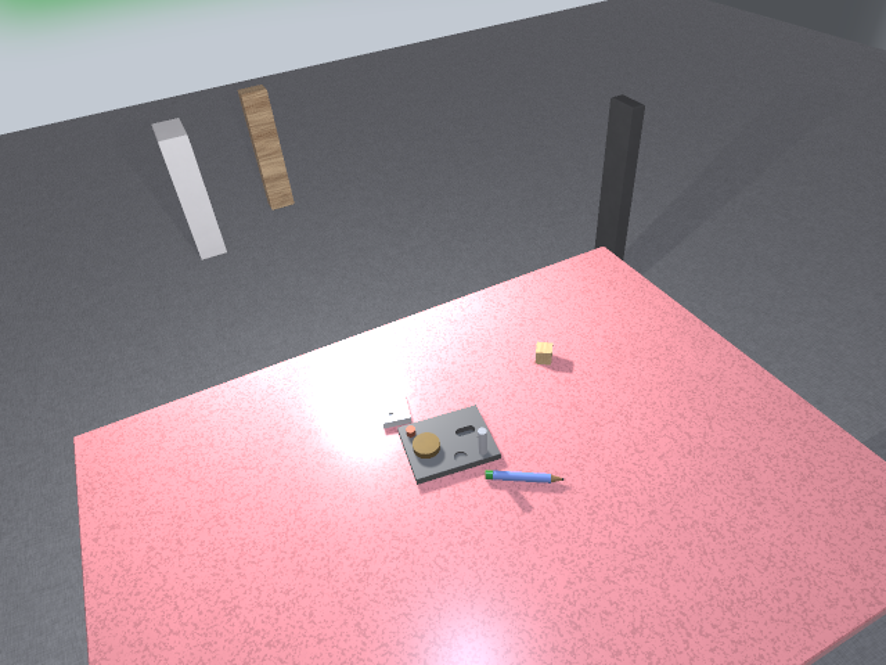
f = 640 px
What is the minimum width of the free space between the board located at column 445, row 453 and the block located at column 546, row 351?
0.157 m
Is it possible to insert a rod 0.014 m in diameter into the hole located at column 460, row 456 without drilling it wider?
yes
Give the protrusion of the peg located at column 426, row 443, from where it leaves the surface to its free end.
0.012 m
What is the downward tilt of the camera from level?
41 deg
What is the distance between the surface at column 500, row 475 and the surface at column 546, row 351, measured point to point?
0.280 m
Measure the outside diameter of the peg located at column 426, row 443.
0.045 m
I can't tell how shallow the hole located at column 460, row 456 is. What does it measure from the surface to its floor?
0.004 m
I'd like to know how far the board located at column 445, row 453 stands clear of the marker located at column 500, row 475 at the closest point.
0.019 m
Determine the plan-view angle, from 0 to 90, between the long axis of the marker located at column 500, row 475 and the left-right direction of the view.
7 deg
